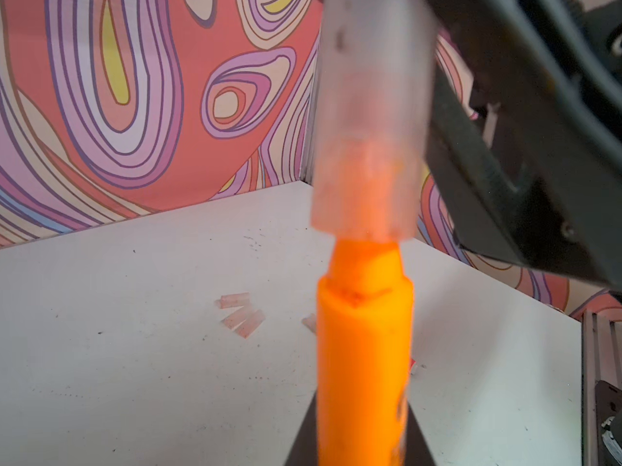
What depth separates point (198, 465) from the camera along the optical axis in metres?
0.297

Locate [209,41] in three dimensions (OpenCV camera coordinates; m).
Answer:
(-0.185, -0.336, 0.629)

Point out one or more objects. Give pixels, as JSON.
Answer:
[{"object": "cap", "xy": [369, 84]}, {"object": "orange pen", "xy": [363, 361]}]

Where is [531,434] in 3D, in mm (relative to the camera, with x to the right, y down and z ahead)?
(250, 214, 344)

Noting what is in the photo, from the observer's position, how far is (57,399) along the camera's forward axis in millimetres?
335

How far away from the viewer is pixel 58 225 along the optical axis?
1.889 feet

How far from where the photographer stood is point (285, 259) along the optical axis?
573 millimetres

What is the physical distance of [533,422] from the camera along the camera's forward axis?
0.358 meters

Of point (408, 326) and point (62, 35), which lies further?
point (62, 35)

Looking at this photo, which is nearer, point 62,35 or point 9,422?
point 9,422

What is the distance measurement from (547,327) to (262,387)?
473 mm

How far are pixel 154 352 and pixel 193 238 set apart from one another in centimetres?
23.2

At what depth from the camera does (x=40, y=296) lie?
1.438 ft

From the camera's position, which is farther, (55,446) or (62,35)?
(62,35)

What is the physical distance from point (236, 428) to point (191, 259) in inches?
10.81

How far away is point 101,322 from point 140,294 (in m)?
0.053

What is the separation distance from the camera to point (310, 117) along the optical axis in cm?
88.9

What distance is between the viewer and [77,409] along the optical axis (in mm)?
330
